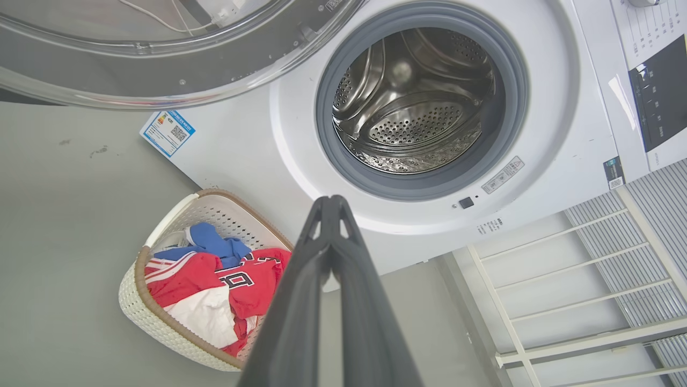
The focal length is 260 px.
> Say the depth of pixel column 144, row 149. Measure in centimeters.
~56.2 cm
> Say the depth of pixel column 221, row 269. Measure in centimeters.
~45.4 cm
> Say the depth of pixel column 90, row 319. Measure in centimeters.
~37.6 cm
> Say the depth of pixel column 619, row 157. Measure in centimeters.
~41.9 cm
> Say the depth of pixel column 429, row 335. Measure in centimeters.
~118.2 cm
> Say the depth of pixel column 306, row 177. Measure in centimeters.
~54.7 cm
